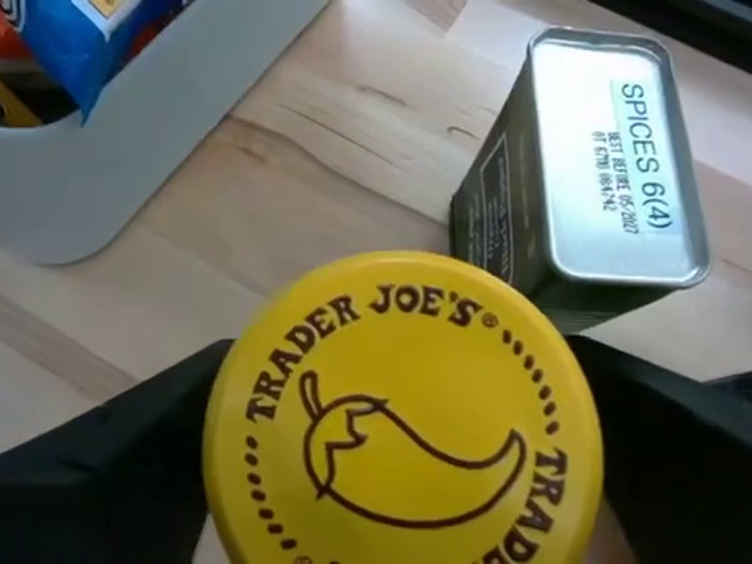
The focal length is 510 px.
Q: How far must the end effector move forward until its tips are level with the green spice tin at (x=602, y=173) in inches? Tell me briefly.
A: Roughly 0.4in.
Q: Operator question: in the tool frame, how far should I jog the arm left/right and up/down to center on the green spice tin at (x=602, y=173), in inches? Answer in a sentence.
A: Go 1.5in right and 1.5in up.
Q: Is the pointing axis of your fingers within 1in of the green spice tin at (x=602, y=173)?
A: no
